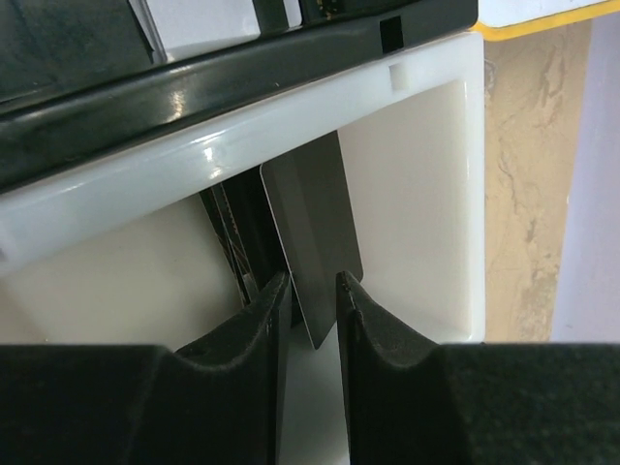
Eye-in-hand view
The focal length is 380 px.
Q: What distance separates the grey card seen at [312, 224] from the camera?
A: 152 mm
